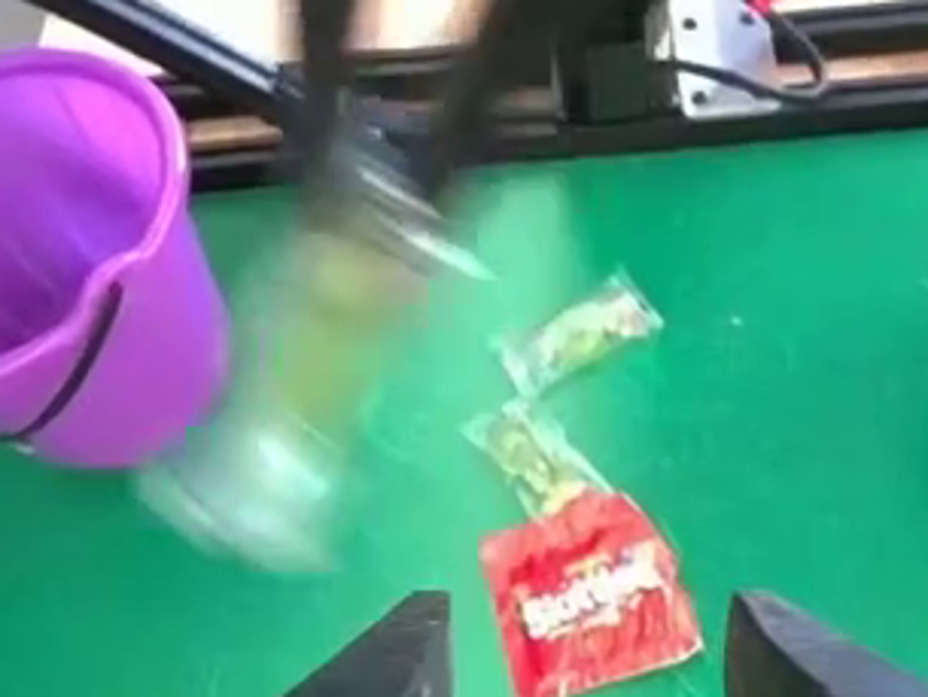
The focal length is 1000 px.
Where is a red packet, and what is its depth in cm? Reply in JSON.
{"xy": [591, 598], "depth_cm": 41.3}
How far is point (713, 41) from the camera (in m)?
0.521
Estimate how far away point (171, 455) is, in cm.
47.8
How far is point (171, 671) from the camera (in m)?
0.431
